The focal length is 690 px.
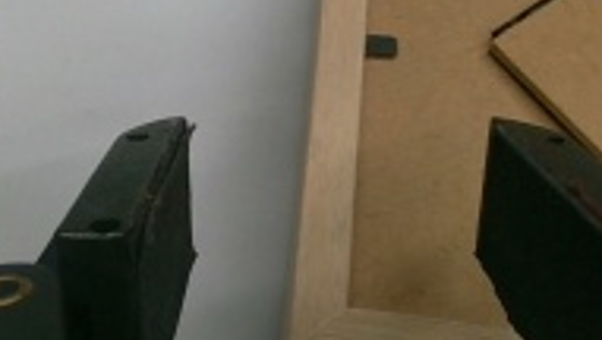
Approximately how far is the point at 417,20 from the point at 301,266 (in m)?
0.056

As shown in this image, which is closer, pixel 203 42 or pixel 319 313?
pixel 319 313

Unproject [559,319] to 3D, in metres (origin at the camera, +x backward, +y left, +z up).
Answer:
(-0.076, -0.028, -0.016)

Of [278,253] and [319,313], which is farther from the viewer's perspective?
[278,253]

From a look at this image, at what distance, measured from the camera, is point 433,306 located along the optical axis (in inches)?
4.51

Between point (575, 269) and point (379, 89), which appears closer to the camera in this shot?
point (575, 269)

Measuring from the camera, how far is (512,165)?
0.085m

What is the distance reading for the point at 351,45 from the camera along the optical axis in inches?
4.96

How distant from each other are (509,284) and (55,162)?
0.095 meters

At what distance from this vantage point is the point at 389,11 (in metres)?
0.134

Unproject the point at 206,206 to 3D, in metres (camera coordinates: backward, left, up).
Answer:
(-0.142, 0.020, -0.007)

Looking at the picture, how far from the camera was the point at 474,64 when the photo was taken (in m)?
0.132

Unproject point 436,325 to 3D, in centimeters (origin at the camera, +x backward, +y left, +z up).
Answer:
(-10.9, -2.1, -2.4)

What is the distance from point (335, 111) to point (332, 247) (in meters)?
0.024

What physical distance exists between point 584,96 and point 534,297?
0.199 feet

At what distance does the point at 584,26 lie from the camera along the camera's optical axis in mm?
134

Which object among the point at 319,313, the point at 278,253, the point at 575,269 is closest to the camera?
the point at 575,269

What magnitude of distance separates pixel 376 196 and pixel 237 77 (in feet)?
0.163

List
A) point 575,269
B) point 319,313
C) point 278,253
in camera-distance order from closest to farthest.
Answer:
1. point 575,269
2. point 319,313
3. point 278,253

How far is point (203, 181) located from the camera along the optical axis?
144 millimetres

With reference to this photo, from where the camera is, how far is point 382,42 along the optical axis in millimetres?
130

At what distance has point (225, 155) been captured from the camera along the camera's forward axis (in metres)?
0.146

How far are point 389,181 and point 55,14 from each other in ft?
0.284
